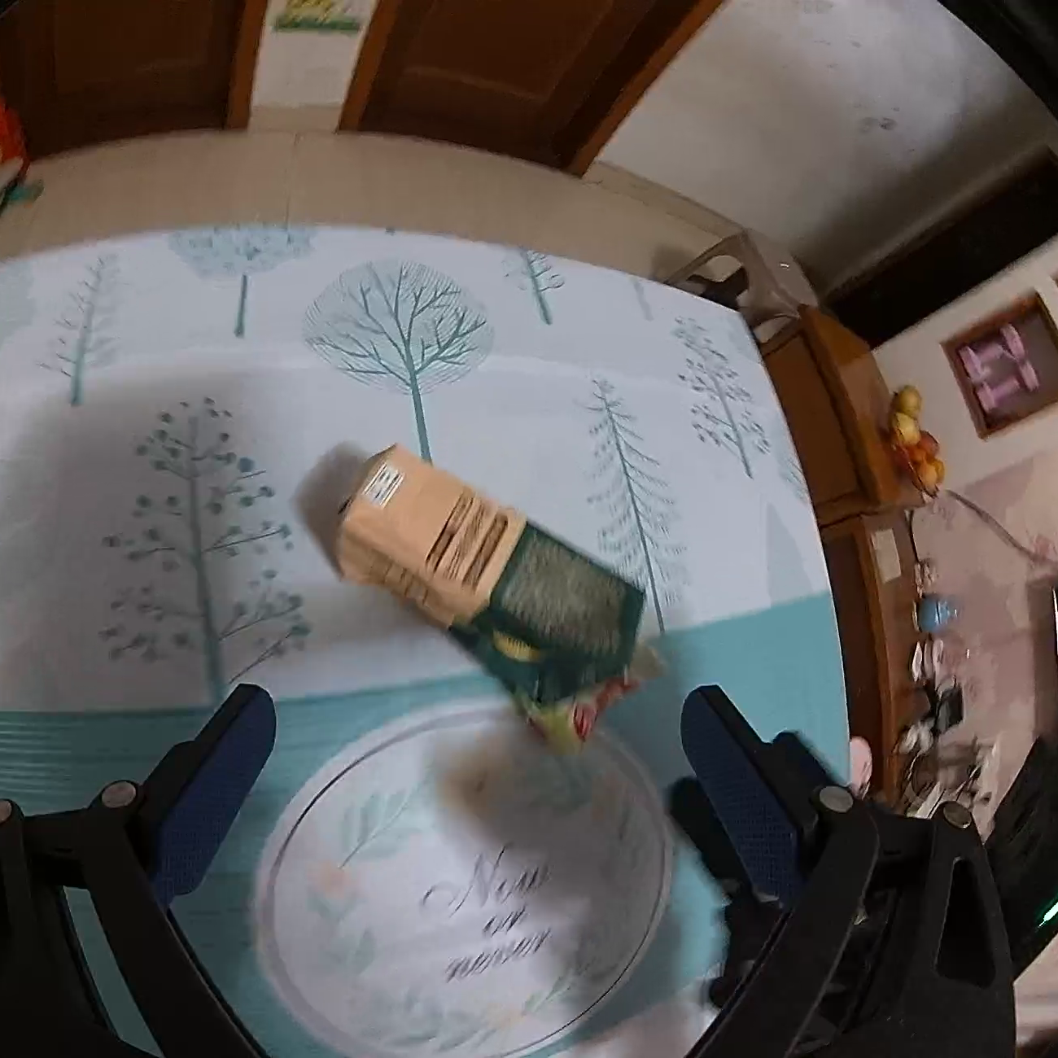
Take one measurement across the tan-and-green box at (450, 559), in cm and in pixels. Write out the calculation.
True size ≈ 10.9 cm
Endpoints: (351, 497), (624, 669)
Apparent size = √((624 - 351)² + (669 - 497)²) = 323 px
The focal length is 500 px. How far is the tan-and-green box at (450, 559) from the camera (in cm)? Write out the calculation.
Depth = focal length · true size / apparent size = 500 · 10.9 / 323 = 16.9 cm
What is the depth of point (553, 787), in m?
0.206
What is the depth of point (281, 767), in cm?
17.0
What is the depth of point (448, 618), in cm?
17.8
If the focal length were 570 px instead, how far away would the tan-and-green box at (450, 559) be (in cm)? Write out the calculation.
Depth = focal length · true size / apparent size = 570 · 10.9 / 323 = 19.2 cm
